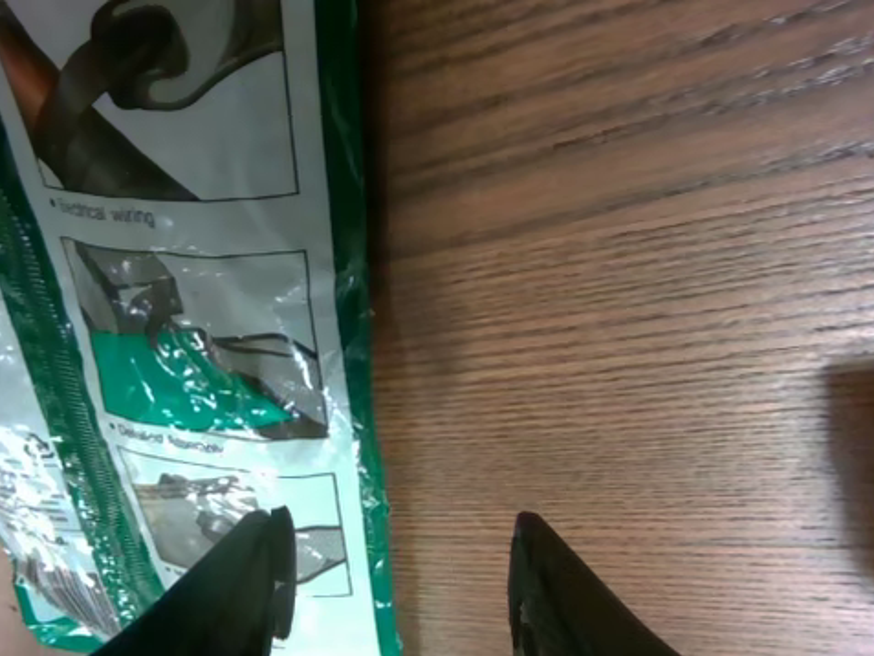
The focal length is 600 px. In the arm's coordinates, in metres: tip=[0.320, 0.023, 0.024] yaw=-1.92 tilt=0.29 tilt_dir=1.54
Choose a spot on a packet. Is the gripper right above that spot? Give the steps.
Packet: pixel (85, 176)
Spot straight below the gripper: (429, 416)
Error right in the image ≈ -0.059 m
Error up in the image ≈ 0.050 m
Image right, in the arm's axes = (cos(yaw), sin(yaw)) = (cos(-1.92), sin(-1.92)) = (-0.342, -0.940)
Image up, in the arm's axes = (-sin(yaw), cos(yaw)) = (0.940, -0.342)
Move = error right * image right + error up * image up = -0.059 * (-0.342, -0.940) + 0.050 * (0.940, -0.342) = (0.067, 0.038) m
Goal = tip + move = (0.320, 0.023) + (0.067, 0.038) = (0.387, 0.061) m
Distance to move = sqrt(0.067^2 + 0.038^2) = 0.077 m
Lined up (within 0.02 m)? 0.077 >= 0.02, so no
